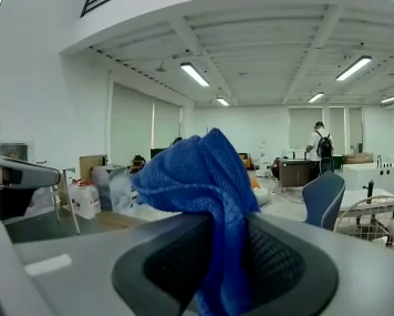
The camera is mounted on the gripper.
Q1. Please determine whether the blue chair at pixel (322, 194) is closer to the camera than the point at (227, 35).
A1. yes

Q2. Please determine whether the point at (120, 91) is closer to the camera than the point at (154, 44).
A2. no

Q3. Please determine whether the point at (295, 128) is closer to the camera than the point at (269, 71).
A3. no

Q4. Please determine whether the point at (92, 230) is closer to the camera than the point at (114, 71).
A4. yes

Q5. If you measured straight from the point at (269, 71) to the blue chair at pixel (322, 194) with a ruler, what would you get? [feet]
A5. 11.2 feet

